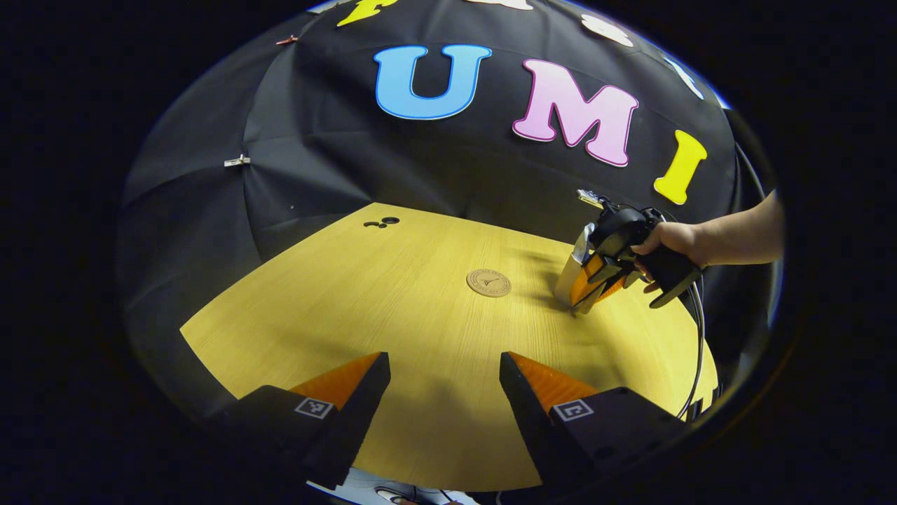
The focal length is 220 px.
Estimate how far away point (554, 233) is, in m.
0.661
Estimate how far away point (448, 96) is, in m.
0.433
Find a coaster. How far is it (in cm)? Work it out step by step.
Position in the image: (488, 283)
Endpoints: (466, 279), (511, 286)
Apparent size = √((511 − 466)² + (286 − 279)²) = 46 px
Real size ≈ 9.2 cm
Depth = focal length × real size ÷ apparent size = 220 × 9.2 ÷ 46 = 44.0 cm
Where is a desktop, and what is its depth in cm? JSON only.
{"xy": [392, 315], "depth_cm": 31.8}
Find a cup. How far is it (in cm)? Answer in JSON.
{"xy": [567, 277], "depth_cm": 37.2}
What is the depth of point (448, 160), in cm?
58.0
